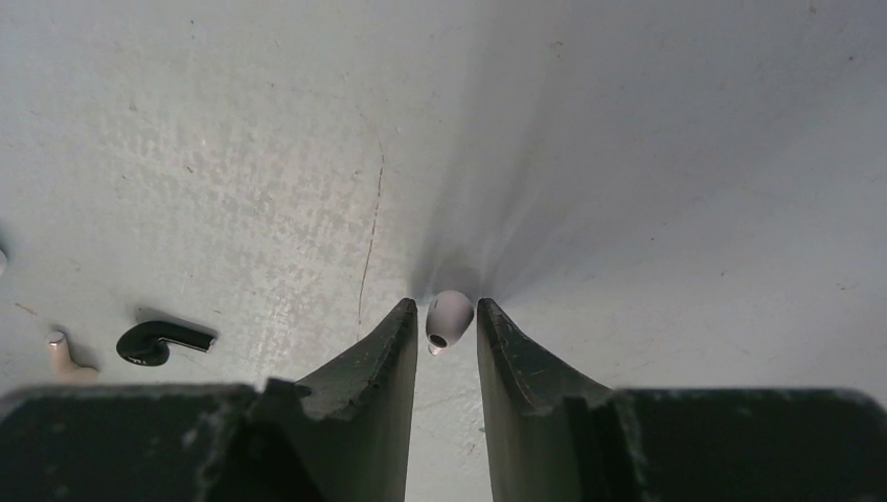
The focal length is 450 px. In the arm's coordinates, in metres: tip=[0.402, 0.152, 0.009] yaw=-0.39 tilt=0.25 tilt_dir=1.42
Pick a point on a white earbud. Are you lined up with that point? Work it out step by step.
White earbud: at (451, 309)
Spot straight below the gripper: (445, 305)
Gap right in the picture ≈ 0.002 m
Gap up in the picture ≈ 0.004 m
Picture right, in the arm's axes = (cos(yaw), sin(yaw)) = (cos(-0.39), sin(-0.39)) = (0.925, -0.380)
Picture up, in the arm's axes = (-sin(yaw), cos(yaw)) = (0.380, 0.925)
Move = gap right × picture right + gap up × picture up = 0.002 × (0.925, -0.380) + 0.004 × (0.380, 0.925) = (0.003, 0.003) m
New position = tip + move = (0.402, 0.152) + (0.003, 0.003) = (0.405, 0.155) m
Distance to move = √(0.003² + 0.003²) = 0.004 m
Lined up (within 0.02 m)? 0.004 < 0.02, so yes
